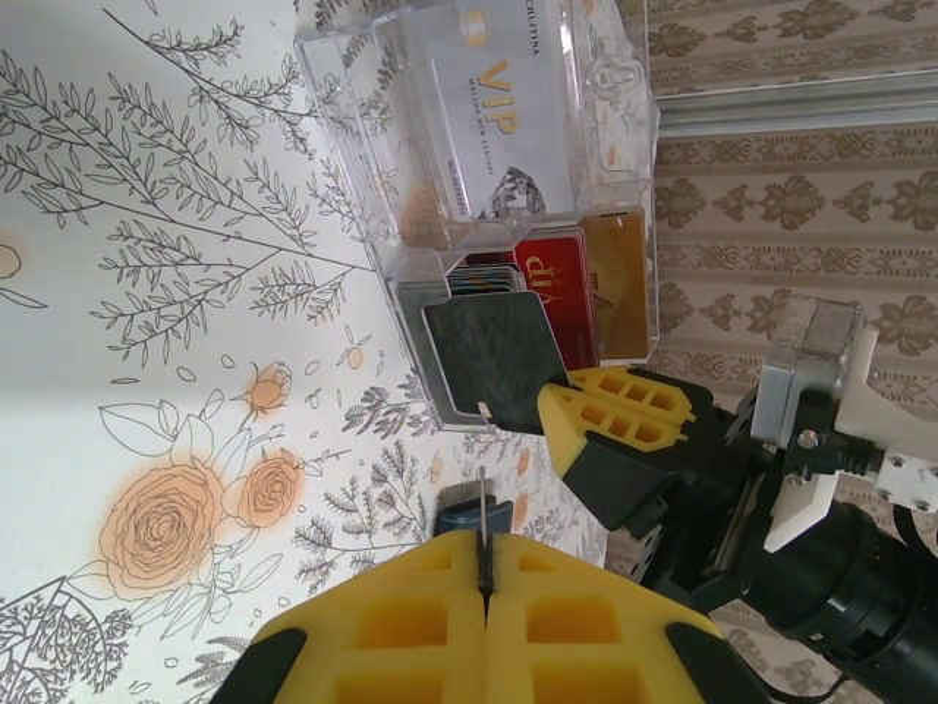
Question: how far till the fingertips are even with the red card
(in inches) Leave out the unit.
Answer: 7.3

Question: Measure the sideways offset of the red card from the jaws. (in inches) Leave out the unit. Use signs: + is right.
Answer: 1.3

